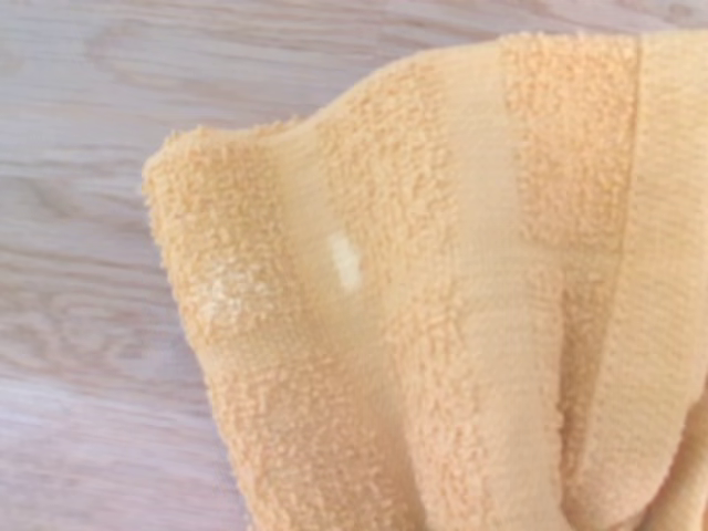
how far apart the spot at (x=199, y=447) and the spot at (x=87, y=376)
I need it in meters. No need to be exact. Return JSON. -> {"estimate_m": 0.03}
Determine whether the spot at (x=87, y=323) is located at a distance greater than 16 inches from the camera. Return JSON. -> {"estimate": false}
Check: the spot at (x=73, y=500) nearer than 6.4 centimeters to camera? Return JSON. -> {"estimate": false}
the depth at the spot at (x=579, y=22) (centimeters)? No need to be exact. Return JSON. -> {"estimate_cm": 19}
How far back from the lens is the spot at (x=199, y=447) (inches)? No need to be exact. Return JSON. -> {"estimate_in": 6}
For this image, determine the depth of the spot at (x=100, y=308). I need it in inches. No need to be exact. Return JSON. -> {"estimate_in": 7}
